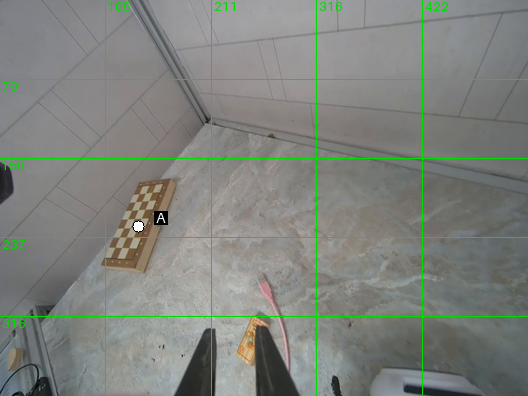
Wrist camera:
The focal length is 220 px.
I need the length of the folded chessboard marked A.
About 23.5 centimetres.
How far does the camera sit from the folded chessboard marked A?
About 56.2 centimetres.
